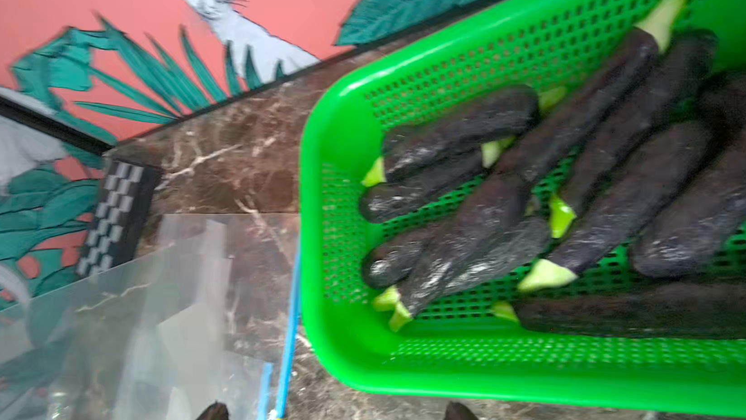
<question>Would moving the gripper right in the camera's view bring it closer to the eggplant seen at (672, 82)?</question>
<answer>Yes.</answer>
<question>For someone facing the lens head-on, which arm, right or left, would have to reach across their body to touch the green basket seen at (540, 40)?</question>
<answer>Right.</answer>
